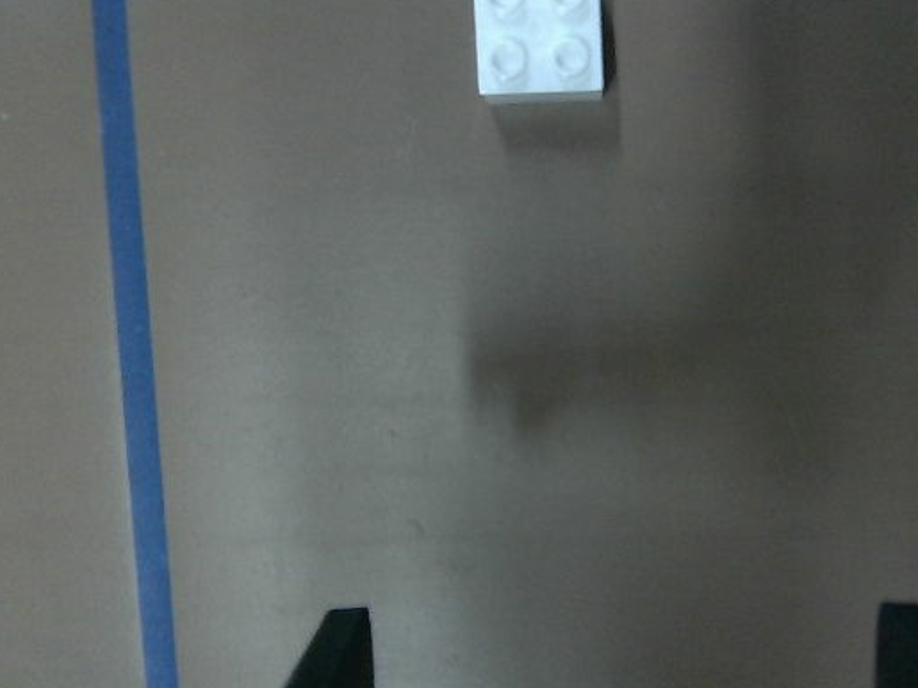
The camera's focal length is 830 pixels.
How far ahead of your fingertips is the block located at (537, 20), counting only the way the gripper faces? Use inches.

2.5 in

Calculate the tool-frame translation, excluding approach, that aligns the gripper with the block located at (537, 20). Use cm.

left by 2.0 cm; up by 12.6 cm

